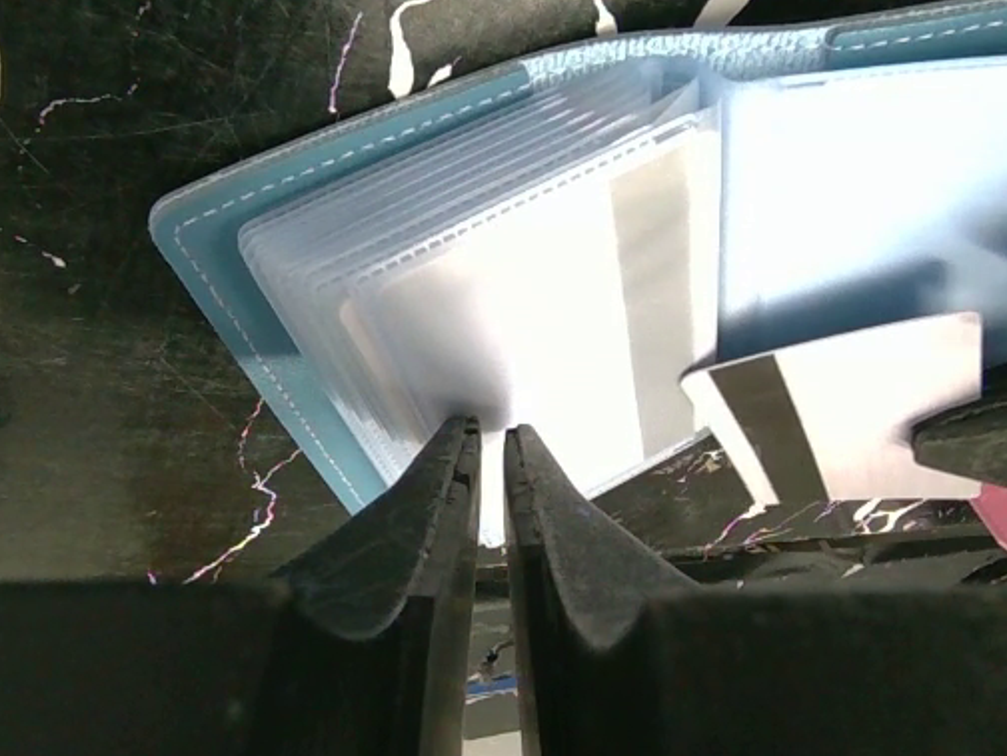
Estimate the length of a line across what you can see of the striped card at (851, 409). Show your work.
True span ≈ 5.2 cm
Edge pixels: (701, 414), (952, 406)
Span in pixels = √((952 − 701)² + (414 − 406)²) = 251 px
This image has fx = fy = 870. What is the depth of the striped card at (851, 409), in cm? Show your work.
Distance from the camera = focal length × true span / span in pixels = 870 × 5.2 / 251 = 18.0 cm
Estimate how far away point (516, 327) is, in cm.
13.5
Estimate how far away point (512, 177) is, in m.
0.117
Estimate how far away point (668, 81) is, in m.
0.121
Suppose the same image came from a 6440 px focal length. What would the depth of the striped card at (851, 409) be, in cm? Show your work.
Distance from the camera = focal length × true span / span in pixels = 6440 × 5.2 / 251 = 133.4 cm
